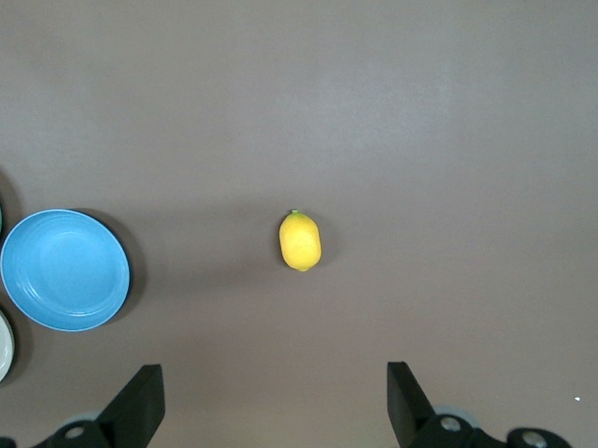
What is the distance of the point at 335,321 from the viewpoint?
63.0 cm

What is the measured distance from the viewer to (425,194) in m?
0.591

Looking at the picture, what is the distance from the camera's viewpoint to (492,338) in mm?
633

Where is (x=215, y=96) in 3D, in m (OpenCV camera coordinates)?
(-0.124, -0.190, 0.569)

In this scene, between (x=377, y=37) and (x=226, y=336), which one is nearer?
(x=377, y=37)

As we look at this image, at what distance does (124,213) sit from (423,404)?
1.913 ft

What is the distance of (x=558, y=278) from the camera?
61.4 centimetres

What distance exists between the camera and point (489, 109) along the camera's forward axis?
0.568m

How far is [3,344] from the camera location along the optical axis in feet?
2.044

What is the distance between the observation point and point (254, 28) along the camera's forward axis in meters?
0.552

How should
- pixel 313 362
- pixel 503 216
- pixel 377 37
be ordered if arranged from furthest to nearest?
1. pixel 313 362
2. pixel 503 216
3. pixel 377 37

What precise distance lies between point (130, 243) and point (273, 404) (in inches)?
14.45

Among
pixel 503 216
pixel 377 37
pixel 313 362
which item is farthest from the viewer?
pixel 313 362

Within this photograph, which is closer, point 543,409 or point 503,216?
point 503,216

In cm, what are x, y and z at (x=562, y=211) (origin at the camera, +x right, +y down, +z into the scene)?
(41.6, -1.9, 59.4)

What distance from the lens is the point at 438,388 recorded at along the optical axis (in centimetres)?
65.0

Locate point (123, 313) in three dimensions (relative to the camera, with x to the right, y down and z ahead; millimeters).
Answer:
(-293, 150, 631)

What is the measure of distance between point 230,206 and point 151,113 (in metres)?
0.182

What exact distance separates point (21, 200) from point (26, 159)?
0.217 ft

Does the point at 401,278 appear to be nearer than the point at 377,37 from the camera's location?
No

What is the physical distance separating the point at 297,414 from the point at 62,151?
57.9 cm

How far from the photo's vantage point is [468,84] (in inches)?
22.14

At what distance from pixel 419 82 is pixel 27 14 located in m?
0.577
